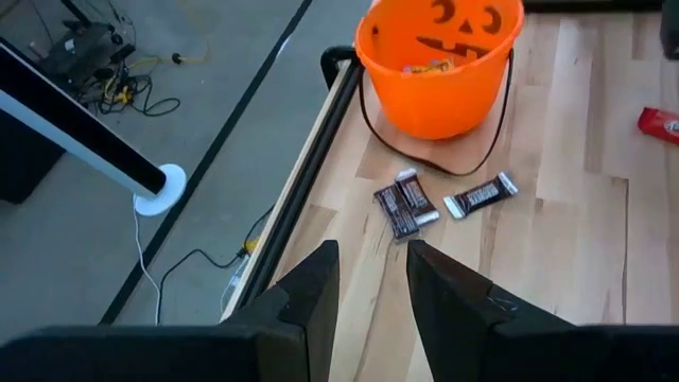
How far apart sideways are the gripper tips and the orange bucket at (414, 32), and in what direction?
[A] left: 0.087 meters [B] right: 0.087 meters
B
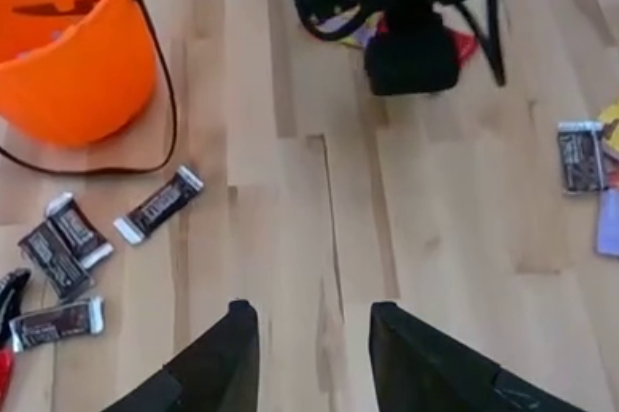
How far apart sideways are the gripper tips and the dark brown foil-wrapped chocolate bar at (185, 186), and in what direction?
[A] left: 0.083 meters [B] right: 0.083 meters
A
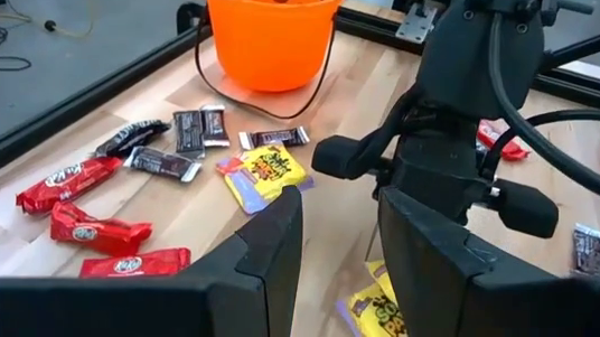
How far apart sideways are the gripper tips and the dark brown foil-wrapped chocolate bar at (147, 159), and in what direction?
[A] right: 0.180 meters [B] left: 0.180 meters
B
